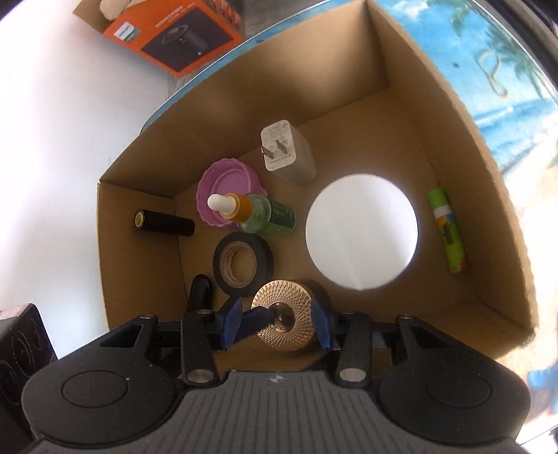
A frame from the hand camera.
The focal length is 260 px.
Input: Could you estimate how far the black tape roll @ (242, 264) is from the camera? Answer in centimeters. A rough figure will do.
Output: 26 centimeters.
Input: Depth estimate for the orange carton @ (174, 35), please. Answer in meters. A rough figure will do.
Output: 0.79 meters.
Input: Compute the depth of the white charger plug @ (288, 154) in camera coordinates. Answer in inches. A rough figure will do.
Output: 8 inches.
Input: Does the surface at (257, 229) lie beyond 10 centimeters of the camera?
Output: Yes.
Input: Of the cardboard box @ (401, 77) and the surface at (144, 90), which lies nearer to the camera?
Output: The cardboard box @ (401, 77).
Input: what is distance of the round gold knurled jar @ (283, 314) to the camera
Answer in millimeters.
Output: 172 millimeters.
